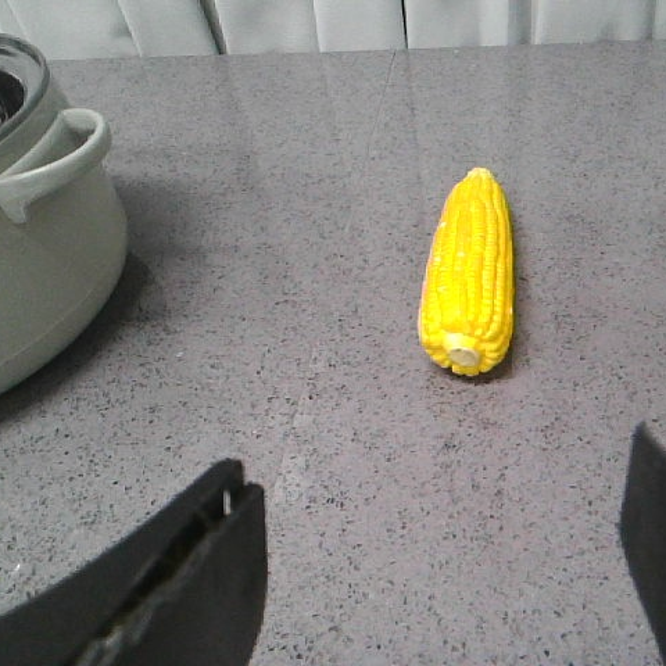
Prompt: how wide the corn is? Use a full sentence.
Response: In reality, the corn is 5.1 centimeters wide.

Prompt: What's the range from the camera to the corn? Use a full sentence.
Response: The corn appears at a camera distance of 37.3 centimeters.

